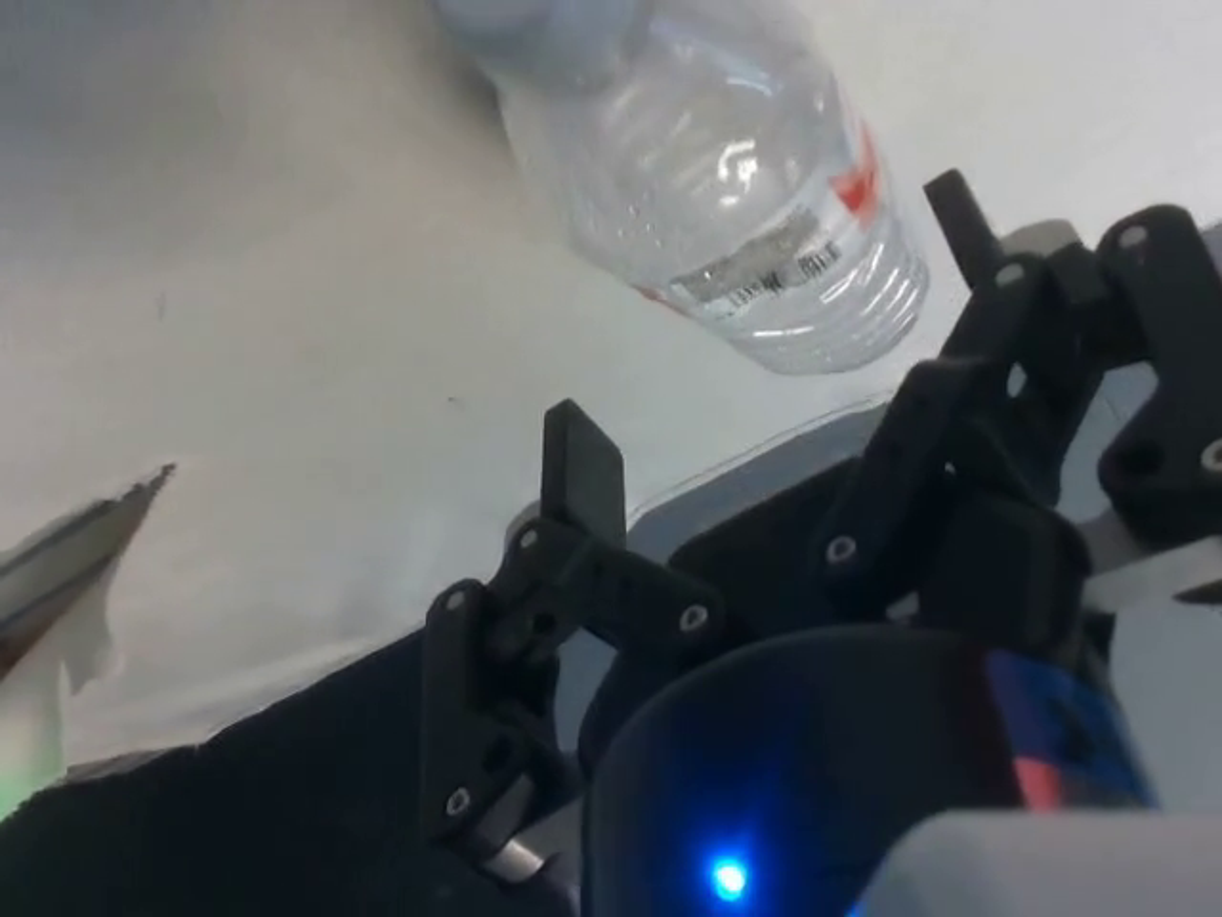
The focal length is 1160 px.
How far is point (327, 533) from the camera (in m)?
0.54
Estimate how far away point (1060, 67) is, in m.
0.37
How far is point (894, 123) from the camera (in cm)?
36.3
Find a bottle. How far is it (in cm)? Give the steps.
Location: (697, 151)
Opposite edges: (563, 229), (836, 82)
Size in the image = √((836 - 563)² + (229 - 82)²) = 310 px
True size ≈ 6.0 cm
Depth = focal length · true size / size in the image = 1160 · 6.0 / 310 = 22.5 cm
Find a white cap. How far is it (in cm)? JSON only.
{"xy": [554, 42], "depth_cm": 17.9}
